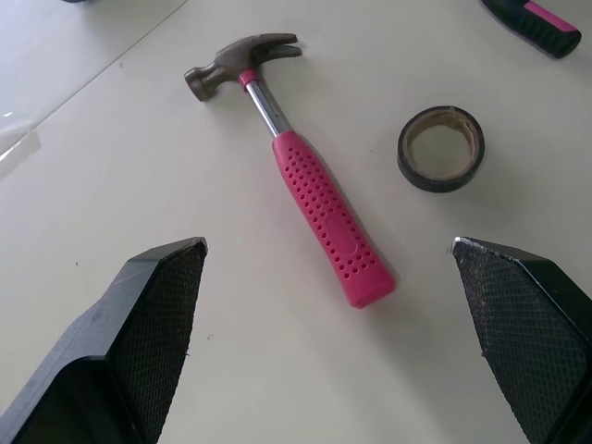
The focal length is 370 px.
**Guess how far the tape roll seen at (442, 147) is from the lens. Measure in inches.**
Roughly 7.3in from the viewpoint.

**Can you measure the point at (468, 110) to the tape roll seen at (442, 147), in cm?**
2.4cm or so.

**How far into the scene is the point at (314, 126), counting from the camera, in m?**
It's 0.208m away.

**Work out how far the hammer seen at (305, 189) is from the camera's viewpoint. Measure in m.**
I'd say 0.186m.

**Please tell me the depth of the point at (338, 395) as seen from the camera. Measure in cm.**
Looks like 16.4cm.

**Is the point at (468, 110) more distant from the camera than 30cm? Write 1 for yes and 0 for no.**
0

